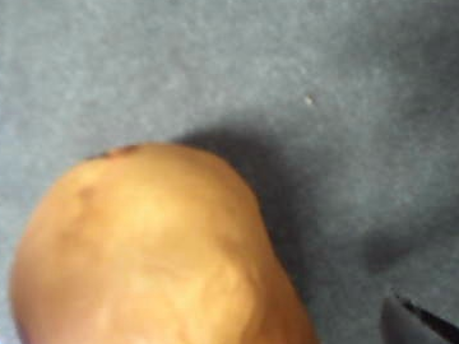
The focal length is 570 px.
Q: please estimate depth for the orange-brown potato
In inches, please.
A: 3.5 in
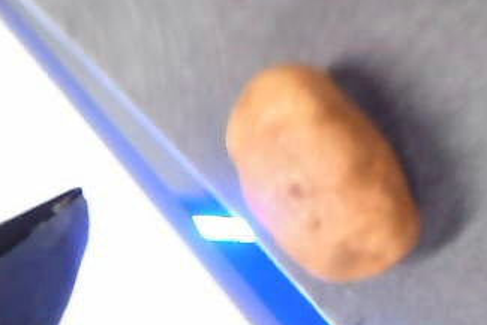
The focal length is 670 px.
Q: please estimate depth for the potato
In inches, please.
A: 10.2 in
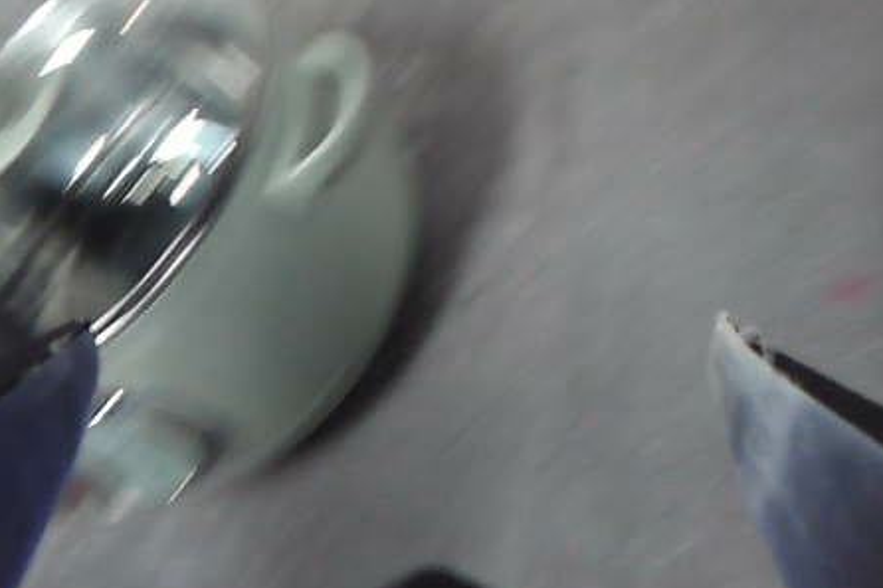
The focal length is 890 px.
Q: please estimate depth for the pot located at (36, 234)
In inches, please.
A: 17.3 in
